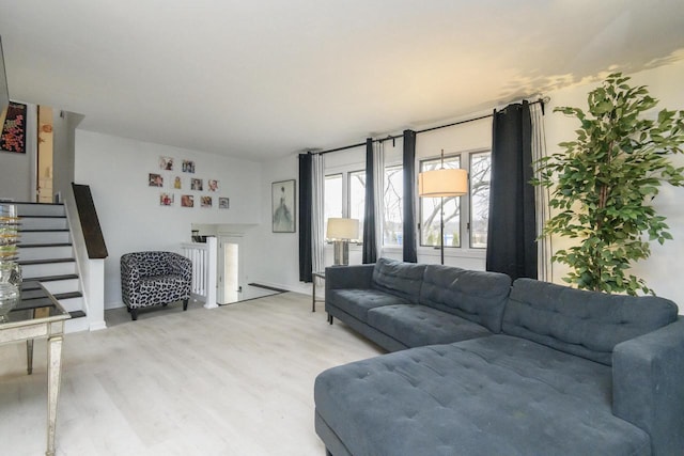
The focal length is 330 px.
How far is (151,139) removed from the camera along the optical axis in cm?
498

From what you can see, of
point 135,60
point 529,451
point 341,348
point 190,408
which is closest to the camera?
point 529,451

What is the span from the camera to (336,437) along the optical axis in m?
1.44

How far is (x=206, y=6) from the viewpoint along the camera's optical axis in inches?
77.9

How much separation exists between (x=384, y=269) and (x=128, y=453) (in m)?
2.73

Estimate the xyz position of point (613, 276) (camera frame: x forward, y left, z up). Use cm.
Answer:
(238, -198, -35)

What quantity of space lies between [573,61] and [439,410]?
2.83 m

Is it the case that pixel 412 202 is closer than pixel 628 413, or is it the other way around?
pixel 628 413

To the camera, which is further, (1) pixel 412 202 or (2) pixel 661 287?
(1) pixel 412 202

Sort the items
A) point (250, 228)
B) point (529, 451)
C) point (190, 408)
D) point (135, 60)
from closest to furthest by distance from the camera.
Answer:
point (529, 451) → point (190, 408) → point (135, 60) → point (250, 228)

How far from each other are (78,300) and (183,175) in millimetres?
2515

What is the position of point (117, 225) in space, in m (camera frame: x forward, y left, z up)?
(4.90, 3.38, 0.03)

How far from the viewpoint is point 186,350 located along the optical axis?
10.2ft

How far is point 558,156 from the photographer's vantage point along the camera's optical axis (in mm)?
2791

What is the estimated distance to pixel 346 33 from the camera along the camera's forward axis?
2227mm

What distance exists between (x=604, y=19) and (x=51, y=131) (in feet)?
27.1

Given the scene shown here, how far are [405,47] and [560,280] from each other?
2.56 m

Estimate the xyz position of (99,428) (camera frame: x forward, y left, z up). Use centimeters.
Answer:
(189, 140, -117)

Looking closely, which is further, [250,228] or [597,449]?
[250,228]

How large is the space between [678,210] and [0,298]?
14.8 feet

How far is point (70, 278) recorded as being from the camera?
13.0ft

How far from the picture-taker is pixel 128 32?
223 cm

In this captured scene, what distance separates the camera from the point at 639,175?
2186 mm
